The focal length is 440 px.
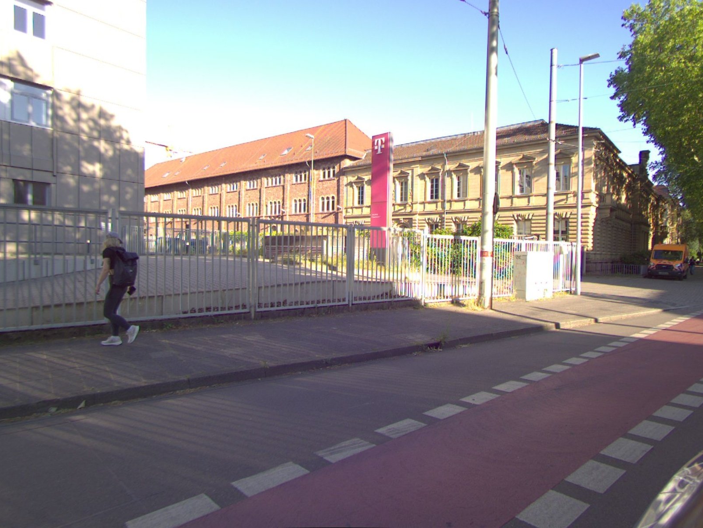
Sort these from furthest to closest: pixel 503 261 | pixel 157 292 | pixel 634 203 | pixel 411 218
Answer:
pixel 634 203
pixel 411 218
pixel 503 261
pixel 157 292

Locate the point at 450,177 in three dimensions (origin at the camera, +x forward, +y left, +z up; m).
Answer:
(39.69, -8.93, 7.54)

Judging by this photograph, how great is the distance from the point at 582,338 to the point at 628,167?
44.6m

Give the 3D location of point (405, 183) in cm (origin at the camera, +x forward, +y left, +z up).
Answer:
(4344, -537, 767)

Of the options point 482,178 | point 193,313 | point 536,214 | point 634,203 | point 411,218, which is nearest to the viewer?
point 193,313

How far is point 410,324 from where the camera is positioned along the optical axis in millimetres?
9041

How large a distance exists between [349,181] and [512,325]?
3932cm

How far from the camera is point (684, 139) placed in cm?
3330

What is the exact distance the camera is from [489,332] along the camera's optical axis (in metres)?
8.76

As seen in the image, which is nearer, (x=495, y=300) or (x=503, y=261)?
(x=495, y=300)

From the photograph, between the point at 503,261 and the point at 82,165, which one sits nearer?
the point at 503,261

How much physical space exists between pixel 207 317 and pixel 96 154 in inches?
930

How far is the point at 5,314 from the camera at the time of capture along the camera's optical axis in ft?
21.6

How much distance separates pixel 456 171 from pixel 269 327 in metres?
34.4

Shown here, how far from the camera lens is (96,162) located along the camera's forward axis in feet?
86.1

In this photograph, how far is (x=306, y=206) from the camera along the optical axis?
51491 millimetres

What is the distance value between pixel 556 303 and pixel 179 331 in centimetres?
1077

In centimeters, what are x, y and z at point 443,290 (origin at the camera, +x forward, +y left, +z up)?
(1307, -272, -75)

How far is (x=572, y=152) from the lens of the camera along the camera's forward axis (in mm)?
33060

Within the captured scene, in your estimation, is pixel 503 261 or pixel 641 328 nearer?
pixel 641 328

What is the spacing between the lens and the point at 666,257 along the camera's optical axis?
3051cm

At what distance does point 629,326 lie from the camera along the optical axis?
33.2 feet

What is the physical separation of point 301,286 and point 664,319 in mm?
9260
